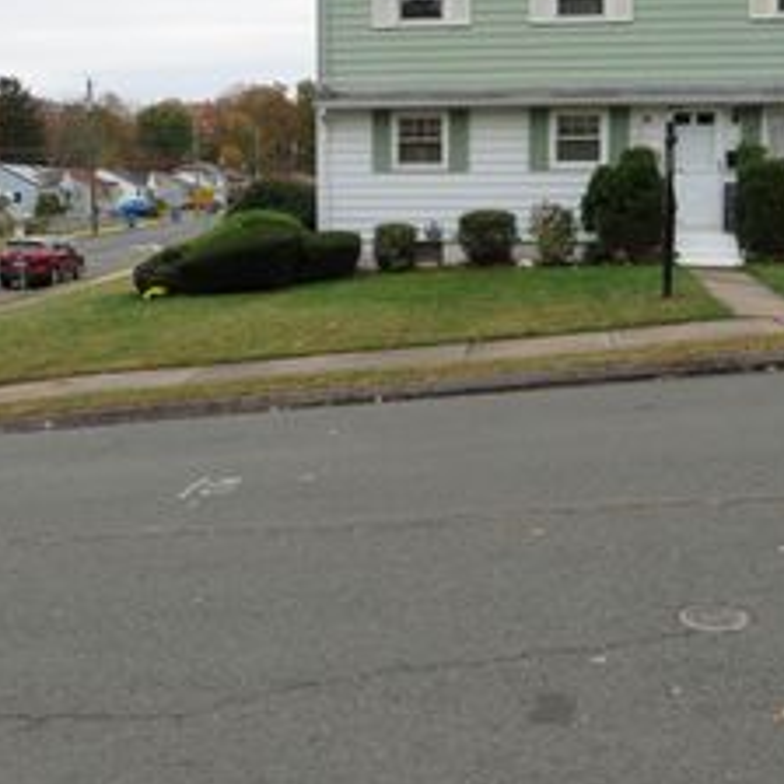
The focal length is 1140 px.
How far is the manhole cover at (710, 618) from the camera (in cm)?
497.7
